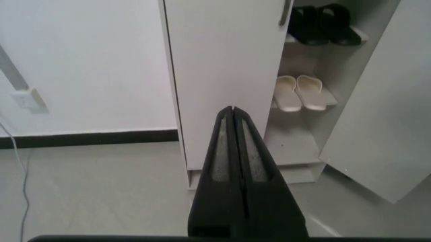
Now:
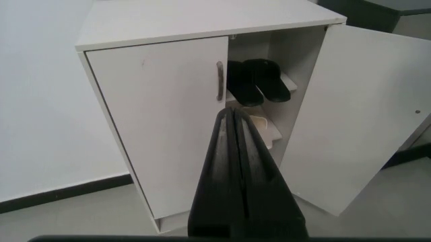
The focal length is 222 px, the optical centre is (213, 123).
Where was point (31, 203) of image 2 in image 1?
[76, 142]
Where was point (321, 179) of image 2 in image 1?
[381, 154]
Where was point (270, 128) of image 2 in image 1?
[324, 94]
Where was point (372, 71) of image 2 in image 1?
out of view
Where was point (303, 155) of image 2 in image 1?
[362, 121]
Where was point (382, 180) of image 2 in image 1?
out of view
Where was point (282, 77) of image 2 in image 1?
[351, 26]
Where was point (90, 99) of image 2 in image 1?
[144, 37]
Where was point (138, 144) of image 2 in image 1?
[188, 64]
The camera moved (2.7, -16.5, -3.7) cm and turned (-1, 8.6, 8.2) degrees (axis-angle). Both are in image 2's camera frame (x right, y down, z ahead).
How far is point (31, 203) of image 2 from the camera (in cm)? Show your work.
Same point in image 1: (76, 142)
Lens distortion: small
Corrected for the turn = (76, 142) rotated by (1, -8.6, -8.2) degrees = (30, 164)
Shift in y = 164 - 203 = -39 px
Pixels from centre = 164 - 123 = 41 px
Depth = (focal length · move down - pixels from centre · move ahead) / shift = (222 · (-16.5) - 41 · (-3.7)) / (-39) = (-3663 - (-151.7)) / (-39) = -3511.3 / (-39) = 90.0 cm
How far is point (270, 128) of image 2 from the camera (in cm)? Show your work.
Same point in image 1: (324, 94)
Lens distortion: small
Corrected for the turn = (324, 94) rotated by (1, -8.6, -8.2) degrees = (280, 79)
Shift in y = 79 - 128 = -49 px
Pixels from centre = 79 - 123 = -44 px
Depth = (focal length · move down - pixels from centre · move ahead) / shift = (222 · (-16.5) - (-44) · (-3.7)) / (-49) = (-3663 - 162.8) / (-49) = -3825.8 / (-49) = 78.1 cm
